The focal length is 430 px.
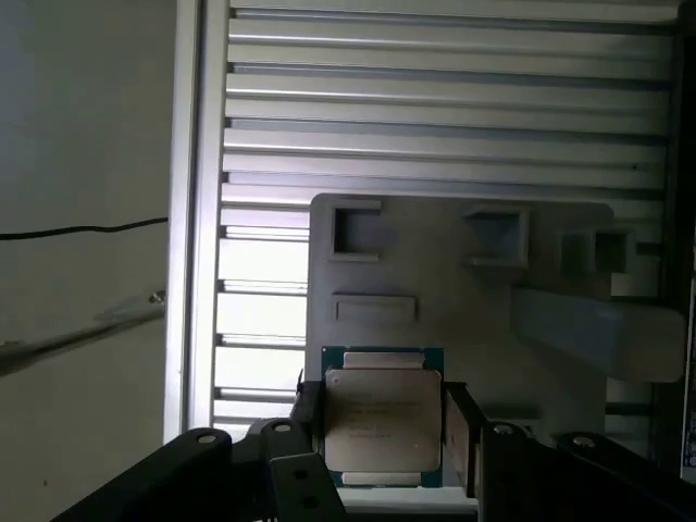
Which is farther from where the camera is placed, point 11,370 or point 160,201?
point 160,201

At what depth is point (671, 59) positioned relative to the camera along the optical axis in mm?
306

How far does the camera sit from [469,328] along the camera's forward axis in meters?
0.31

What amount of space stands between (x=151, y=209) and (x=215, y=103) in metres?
0.92

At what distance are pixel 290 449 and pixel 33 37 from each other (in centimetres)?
146.0

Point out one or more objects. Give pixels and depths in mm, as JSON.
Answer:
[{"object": "cpu", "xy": [383, 411], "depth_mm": 155}, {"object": "grey fixture plate", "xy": [440, 277], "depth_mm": 305}]

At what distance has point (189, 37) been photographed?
30.9 cm

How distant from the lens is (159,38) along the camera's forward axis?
1.12 meters

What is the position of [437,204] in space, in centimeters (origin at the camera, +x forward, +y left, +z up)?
(30.5, -6.3, 4.3)

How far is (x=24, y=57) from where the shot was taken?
112.5 centimetres

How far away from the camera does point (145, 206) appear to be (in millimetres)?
1128

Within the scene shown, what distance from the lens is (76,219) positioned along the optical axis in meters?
1.13

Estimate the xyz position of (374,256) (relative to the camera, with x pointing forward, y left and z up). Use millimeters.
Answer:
(268, -16, 6)

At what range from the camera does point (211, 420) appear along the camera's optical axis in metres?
0.32

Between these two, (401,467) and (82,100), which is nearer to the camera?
(401,467)

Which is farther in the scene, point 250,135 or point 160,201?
point 160,201

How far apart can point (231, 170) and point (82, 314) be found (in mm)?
1052

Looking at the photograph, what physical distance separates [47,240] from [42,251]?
0.03 m
